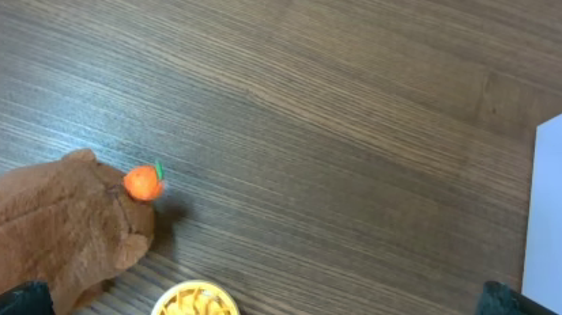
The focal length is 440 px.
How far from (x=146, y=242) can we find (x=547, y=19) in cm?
35.9

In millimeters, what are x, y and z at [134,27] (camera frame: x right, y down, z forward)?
(-109, -96, 321)

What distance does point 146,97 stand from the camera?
0.306 meters

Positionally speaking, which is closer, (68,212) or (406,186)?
(68,212)

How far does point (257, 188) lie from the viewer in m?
0.296

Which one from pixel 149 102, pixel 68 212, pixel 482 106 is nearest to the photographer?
pixel 68 212

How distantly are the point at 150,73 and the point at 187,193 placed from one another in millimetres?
92

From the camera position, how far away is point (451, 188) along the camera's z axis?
31.3 cm

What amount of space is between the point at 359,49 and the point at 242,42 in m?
0.089

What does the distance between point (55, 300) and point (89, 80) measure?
0.517 ft

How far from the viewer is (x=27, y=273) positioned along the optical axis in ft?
0.641

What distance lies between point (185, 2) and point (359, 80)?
0.476 feet

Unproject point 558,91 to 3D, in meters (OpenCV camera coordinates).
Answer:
(0.216, -0.052, 0.348)

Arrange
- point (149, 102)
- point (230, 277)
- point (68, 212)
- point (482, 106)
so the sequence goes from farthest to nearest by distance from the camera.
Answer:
point (482, 106) > point (149, 102) > point (230, 277) > point (68, 212)

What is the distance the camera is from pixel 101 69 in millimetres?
308

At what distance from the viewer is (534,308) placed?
3.18 inches

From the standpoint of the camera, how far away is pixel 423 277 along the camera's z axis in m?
0.292

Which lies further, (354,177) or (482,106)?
(482,106)

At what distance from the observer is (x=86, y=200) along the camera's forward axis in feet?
0.713

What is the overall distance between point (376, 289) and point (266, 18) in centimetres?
21.1

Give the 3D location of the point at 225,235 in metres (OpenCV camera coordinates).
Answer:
(-0.036, 0.050, 0.285)

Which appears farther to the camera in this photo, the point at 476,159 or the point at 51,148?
the point at 476,159

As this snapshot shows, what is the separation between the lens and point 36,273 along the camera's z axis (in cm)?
19.8
